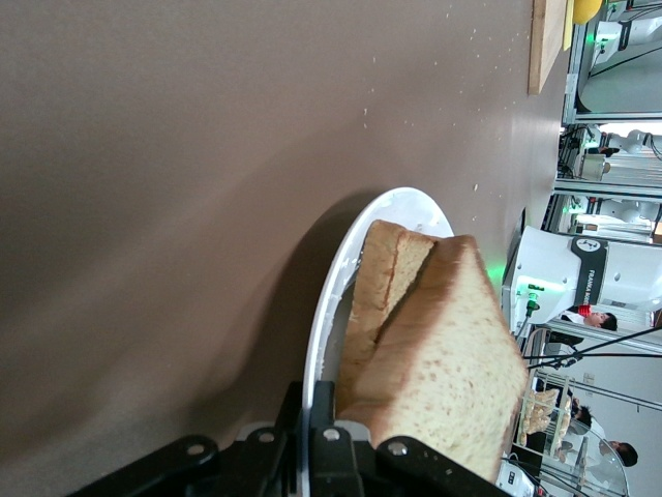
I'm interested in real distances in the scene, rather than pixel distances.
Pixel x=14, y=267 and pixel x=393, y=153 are 20.4 cm apart.
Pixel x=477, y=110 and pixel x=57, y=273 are 39.3 cm apart.
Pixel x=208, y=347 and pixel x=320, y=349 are 4.8 cm apart.
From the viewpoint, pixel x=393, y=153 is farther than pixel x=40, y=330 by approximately 15.3 cm.
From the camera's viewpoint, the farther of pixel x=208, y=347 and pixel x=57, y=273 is pixel x=208, y=347.
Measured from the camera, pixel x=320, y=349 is 16.9 cm away.
